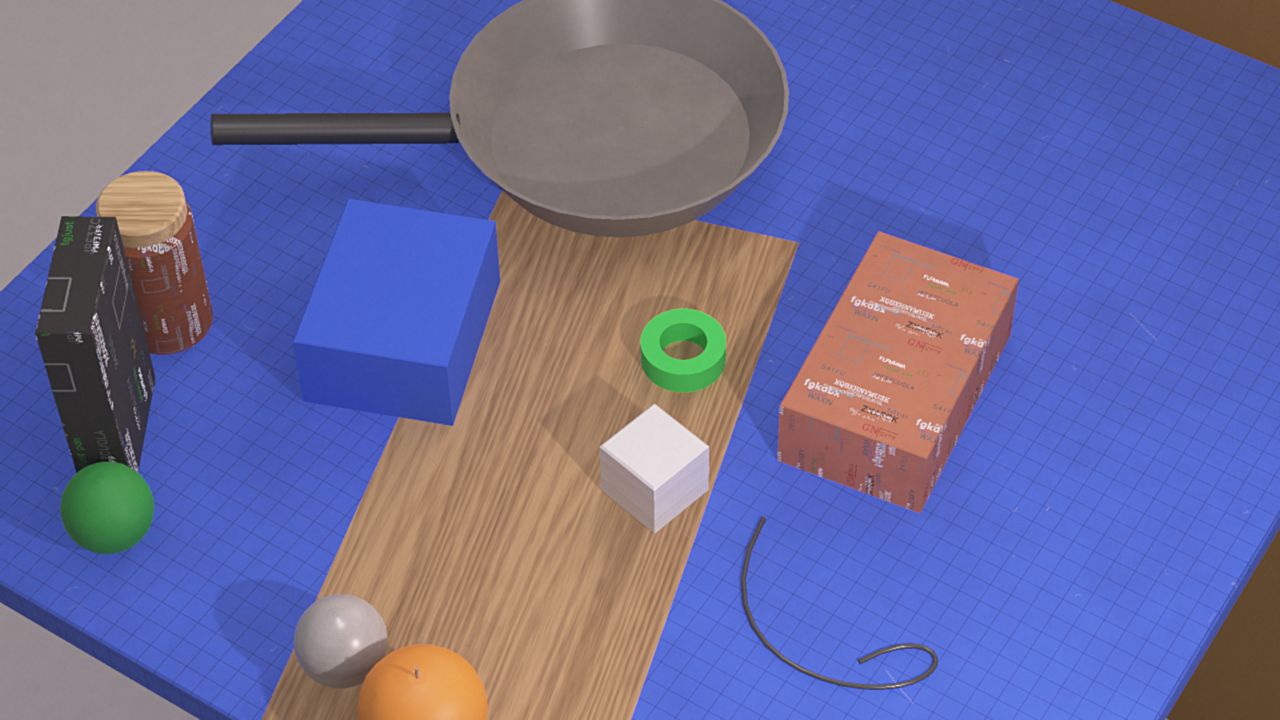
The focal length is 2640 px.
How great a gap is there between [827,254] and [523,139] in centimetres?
23.9

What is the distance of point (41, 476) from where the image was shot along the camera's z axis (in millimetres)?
1717

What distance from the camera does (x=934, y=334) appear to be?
67.20 inches

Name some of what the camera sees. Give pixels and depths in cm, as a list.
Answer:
- pan [588,111]: 191.5 cm

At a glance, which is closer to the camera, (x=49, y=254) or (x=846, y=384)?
(x=846, y=384)

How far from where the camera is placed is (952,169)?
1.880 m

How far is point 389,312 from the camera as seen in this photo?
5.639 feet

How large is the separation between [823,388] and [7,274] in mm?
1547

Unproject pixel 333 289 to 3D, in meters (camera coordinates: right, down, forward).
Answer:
(-0.201, -0.046, 1.732)

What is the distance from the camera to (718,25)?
1.929 meters

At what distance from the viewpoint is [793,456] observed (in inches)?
67.17

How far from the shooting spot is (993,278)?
1736 millimetres

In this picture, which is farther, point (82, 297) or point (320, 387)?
point (320, 387)

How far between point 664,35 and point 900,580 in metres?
0.500

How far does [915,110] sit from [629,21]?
22.2 centimetres

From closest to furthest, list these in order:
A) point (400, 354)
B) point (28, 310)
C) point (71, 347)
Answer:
point (71, 347) → point (400, 354) → point (28, 310)

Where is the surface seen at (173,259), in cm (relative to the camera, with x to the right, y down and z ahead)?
(-30.2, -6.5, 170.9)

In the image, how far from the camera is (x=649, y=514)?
1670mm
